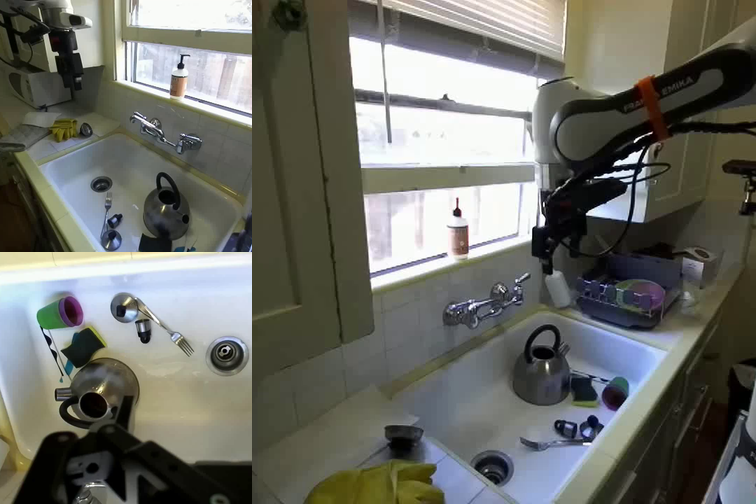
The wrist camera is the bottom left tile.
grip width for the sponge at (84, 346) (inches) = 3.0
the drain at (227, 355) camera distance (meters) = 0.695
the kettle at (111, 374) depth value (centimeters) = 69.0
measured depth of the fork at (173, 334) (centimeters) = 68.8
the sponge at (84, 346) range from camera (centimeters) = 72.3
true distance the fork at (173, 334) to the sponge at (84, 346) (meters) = 0.254
